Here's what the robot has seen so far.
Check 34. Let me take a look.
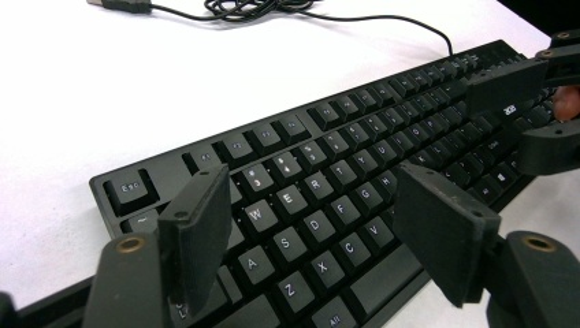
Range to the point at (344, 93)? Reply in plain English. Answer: The camera sees the point at (344, 93) at a depth of 215 mm.
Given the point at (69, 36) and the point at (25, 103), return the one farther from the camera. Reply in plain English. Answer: Seen from the camera, of the point at (69, 36) and the point at (25, 103) the further one is the point at (69, 36).
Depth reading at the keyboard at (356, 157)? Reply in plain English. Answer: The distance between the lens and the keyboard at (356, 157) is 181 mm.
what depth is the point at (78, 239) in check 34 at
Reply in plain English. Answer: Along the camera's viewing axis, the point at (78, 239) in check 34 is 138 mm out.
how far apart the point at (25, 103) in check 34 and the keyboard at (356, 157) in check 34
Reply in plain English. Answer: Going straight from the point at (25, 103) in check 34 to the keyboard at (356, 157) in check 34 covers 195 mm.
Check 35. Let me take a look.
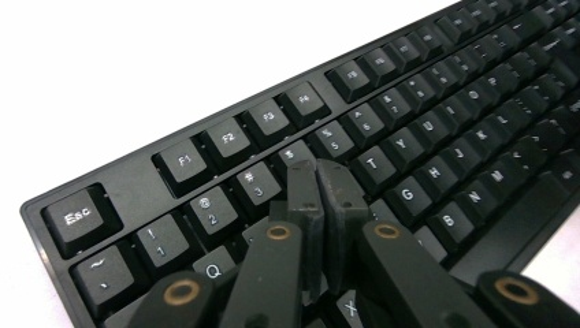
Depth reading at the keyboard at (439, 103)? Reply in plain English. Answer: The keyboard at (439, 103) sits 151 mm from the camera.
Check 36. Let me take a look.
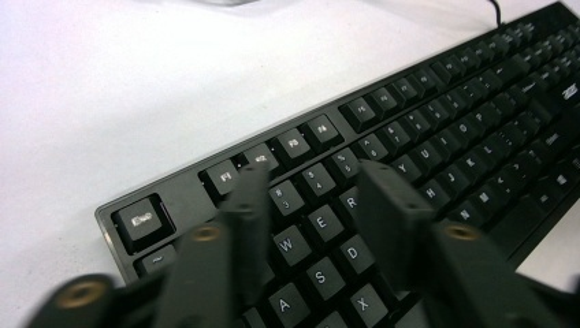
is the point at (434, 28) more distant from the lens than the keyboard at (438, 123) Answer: yes
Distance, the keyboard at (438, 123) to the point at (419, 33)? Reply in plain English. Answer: The distance from the keyboard at (438, 123) to the point at (419, 33) is 115 mm.
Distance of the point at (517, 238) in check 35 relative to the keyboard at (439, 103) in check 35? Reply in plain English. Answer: The straight-line distance between the keyboard at (439, 103) in check 35 and the point at (517, 238) in check 35 is 71 mm.
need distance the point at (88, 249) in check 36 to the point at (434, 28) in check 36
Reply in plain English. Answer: The Euclidean distance from the point at (88, 249) in check 36 to the point at (434, 28) in check 36 measures 295 mm.
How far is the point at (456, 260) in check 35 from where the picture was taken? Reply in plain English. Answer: From where the picture was taken, the point at (456, 260) in check 35 is about 120 mm away.
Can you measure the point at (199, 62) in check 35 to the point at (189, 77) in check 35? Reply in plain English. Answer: The vector from the point at (199, 62) in check 35 to the point at (189, 77) in check 35 has a length of 11 mm.
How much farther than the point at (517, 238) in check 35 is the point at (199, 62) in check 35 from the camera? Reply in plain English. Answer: From the viewpoint, the point at (199, 62) in check 35 is farther than the point at (517, 238) in check 35 by approximately 24 mm.
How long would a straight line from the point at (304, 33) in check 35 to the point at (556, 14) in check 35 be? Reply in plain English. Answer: The direct distance between the point at (304, 33) in check 35 and the point at (556, 14) in check 35 works out to 170 mm.
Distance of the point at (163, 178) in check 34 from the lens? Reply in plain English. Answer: The distance between the lens and the point at (163, 178) in check 34 is 145 mm.
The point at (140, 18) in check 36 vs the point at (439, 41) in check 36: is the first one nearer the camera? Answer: yes
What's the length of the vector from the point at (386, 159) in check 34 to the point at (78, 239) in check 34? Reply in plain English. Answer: The segment joining the point at (386, 159) in check 34 and the point at (78, 239) in check 34 has a length of 171 mm.
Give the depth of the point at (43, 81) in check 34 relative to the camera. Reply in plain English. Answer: The distance from the camera to the point at (43, 81) in check 34 is 179 mm.
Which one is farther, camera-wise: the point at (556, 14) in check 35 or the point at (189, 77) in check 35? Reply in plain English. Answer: Of the point at (556, 14) in check 35 and the point at (189, 77) in check 35, the more distant from the viewpoint is the point at (556, 14) in check 35.
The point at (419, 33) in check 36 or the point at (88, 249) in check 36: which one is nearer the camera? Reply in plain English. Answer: Looking at the point at (419, 33) in check 36 and the point at (88, 249) in check 36, what sits nearer the lens is the point at (88, 249) in check 36.
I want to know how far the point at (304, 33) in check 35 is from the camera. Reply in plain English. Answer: In camera coordinates, the point at (304, 33) in check 35 has a depth of 176 mm.
